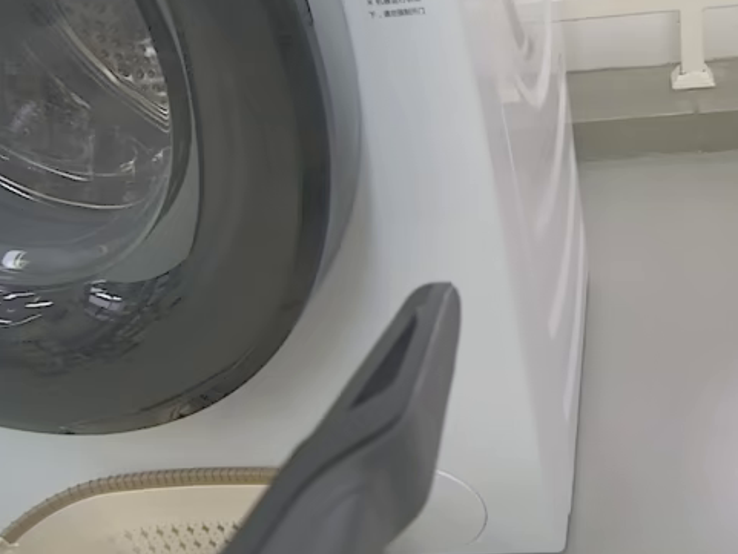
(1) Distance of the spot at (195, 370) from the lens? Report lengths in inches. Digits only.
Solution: 19.9
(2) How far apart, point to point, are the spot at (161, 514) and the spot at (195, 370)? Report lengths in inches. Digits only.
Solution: 8.0
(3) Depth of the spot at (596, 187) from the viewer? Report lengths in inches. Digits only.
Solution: 45.1
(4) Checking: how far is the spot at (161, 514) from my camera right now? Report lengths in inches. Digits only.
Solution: 25.7
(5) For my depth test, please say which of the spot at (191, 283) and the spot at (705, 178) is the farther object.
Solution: spot at (705, 178)
